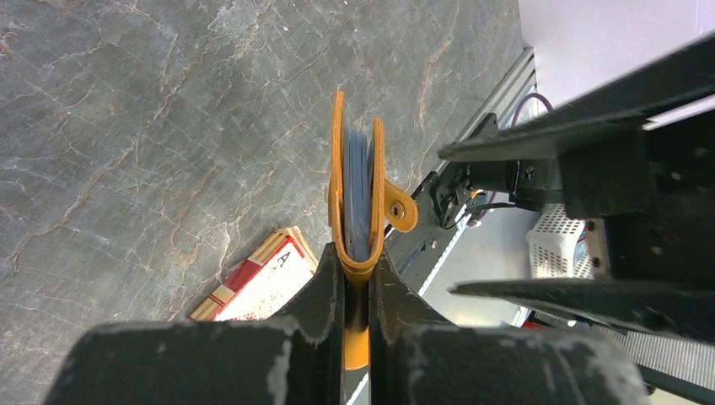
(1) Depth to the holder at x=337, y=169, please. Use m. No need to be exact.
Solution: 0.12
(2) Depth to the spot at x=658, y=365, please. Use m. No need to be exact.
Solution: 3.61
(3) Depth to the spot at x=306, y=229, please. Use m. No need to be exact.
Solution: 0.32
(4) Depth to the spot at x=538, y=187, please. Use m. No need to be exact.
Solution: 0.43
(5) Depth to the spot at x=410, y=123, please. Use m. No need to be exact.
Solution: 0.41
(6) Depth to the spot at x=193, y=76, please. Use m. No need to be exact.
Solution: 0.23
